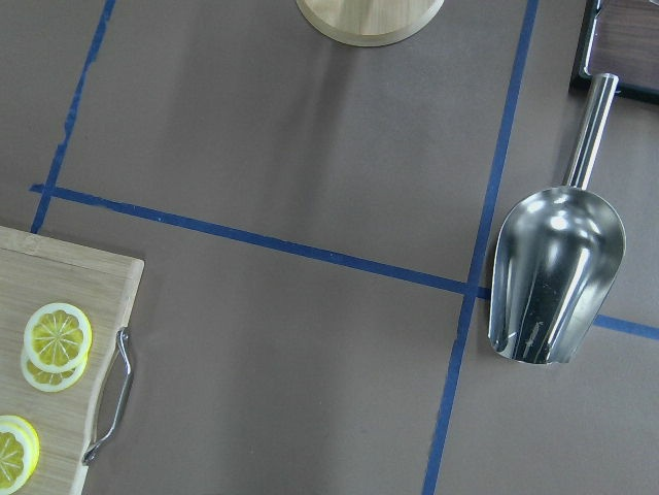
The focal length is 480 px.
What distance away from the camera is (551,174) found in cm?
42.7

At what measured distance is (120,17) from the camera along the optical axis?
469 millimetres

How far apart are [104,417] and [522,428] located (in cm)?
35.9

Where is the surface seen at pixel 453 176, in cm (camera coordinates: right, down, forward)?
(11.1, -6.2, 43.1)

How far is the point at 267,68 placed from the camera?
45.4 cm

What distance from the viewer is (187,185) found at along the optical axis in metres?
0.44

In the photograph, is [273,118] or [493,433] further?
[273,118]

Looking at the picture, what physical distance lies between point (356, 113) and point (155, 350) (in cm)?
28.1

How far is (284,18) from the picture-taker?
18.12 inches

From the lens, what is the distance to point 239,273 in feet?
1.41

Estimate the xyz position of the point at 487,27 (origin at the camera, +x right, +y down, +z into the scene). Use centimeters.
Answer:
(14.8, -20.6, 44.9)

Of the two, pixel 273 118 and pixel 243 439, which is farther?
pixel 273 118

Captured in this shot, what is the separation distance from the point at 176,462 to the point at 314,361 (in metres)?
0.15

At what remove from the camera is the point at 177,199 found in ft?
1.45

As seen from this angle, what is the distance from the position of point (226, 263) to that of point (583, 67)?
1.203ft

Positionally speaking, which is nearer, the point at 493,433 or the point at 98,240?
the point at 493,433

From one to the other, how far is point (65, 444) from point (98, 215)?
20.2cm

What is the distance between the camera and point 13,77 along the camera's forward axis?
18.36 inches

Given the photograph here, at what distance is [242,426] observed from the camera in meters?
0.41

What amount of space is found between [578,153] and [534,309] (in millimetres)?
131

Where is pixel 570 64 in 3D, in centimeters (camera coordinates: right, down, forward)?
(22.2, -16.8, 44.0)
